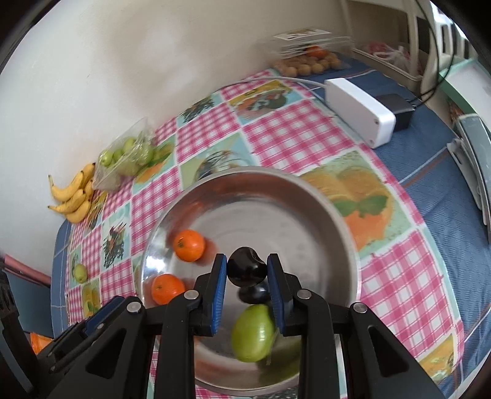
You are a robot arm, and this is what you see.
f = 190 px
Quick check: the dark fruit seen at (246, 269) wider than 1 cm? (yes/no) Yes.
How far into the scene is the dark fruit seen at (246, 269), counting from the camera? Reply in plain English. I'd estimate 11.6 cm.
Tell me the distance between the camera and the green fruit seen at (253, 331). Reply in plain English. That's 13.1 cm.
